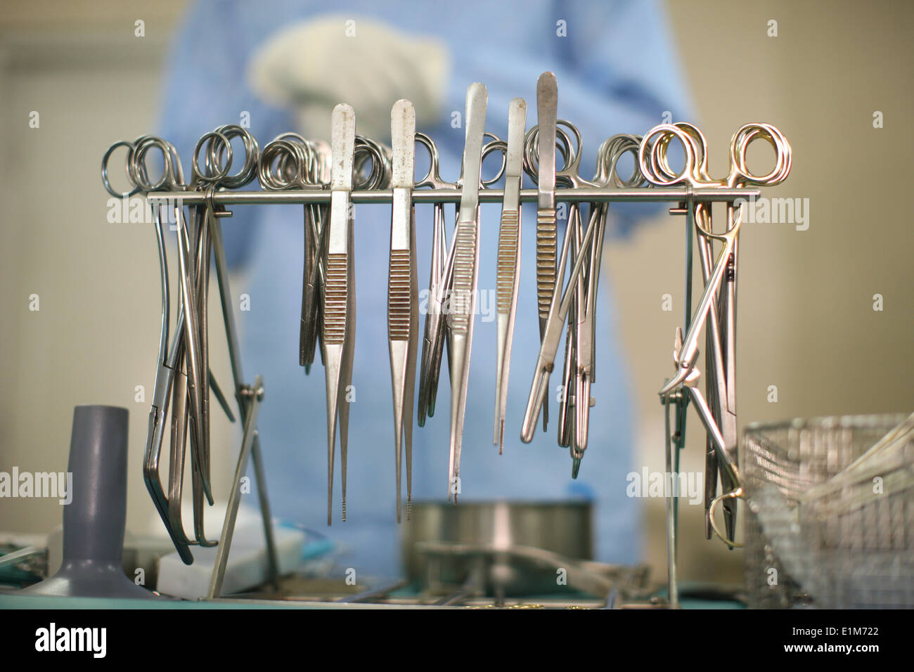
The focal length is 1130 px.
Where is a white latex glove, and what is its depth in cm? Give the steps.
Pixel: (350, 73)
Edges: (249, 67), (445, 79)
Apparent size = sqrt((445 - 249)**2 + (79 - 67)**2) = 196 px
Real size ~ 16.3 cm
Distance = focal length * real size / apparent size = 1130 * 16.3 / 196 = 94.0 cm
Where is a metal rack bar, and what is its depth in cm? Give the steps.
Pixel: (448, 197)
Edges: (146, 197), (758, 192)
Apparent size = sqrt((758 - 146)**2 + (197 - 192)**2) = 612 px
Real size ~ 27.7 cm
Distance = focal length * real size / apparent size = 1130 * 27.7 / 612 = 51.1 cm
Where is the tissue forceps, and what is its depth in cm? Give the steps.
Pixel: (402, 289)
Edges: (398, 520), (402, 100)
Apparent size = sqrt((402 - 398)**2 + (520 - 100)**2) = 420 px
Real size ~ 18.7 cm
Distance = focal length * real size / apparent size = 1130 * 18.7 / 420 = 50.3 cm
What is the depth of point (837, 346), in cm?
90.7
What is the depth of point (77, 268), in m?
0.991
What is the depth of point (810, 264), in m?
0.914
